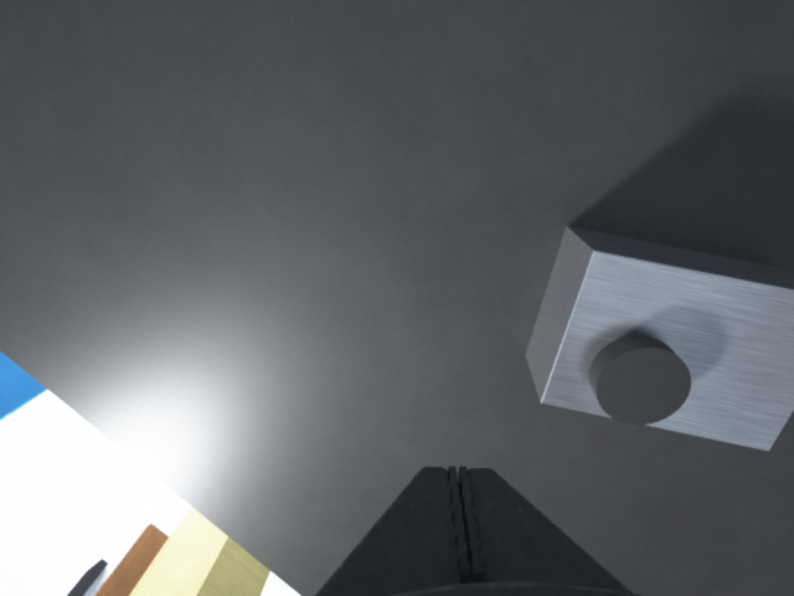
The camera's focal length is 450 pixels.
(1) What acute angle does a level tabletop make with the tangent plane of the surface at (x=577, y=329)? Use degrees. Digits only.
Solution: 0
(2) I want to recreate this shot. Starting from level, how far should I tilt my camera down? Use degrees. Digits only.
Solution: 68
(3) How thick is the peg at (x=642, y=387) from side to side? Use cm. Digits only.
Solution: 3.6
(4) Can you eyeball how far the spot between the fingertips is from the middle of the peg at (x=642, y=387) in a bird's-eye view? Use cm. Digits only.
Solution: 7.8
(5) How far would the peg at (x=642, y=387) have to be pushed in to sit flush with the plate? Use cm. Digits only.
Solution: 1.1
